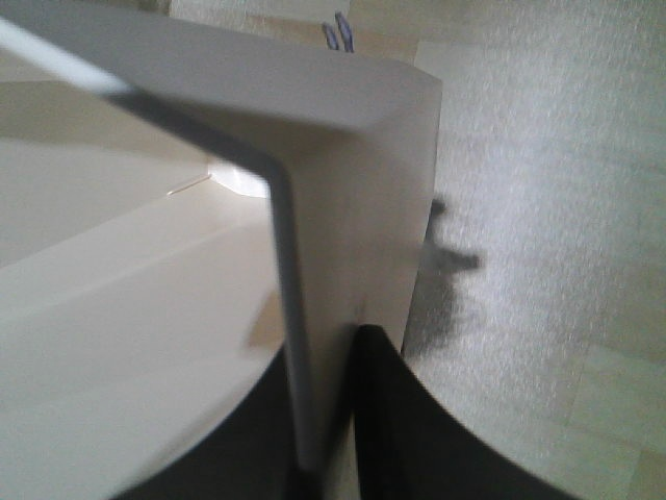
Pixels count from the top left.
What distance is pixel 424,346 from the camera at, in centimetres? Roughly 99.7 centimetres from the viewpoint.
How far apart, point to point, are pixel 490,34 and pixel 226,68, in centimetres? It comes to 65.3 centimetres.
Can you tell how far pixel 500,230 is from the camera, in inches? Around 27.0 inches.
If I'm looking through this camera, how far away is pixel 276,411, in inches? The camera is 3.1 inches from pixel 276,411.
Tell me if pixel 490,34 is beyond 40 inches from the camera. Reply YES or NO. NO
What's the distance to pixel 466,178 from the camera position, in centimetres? Estimated at 70.9 centimetres.
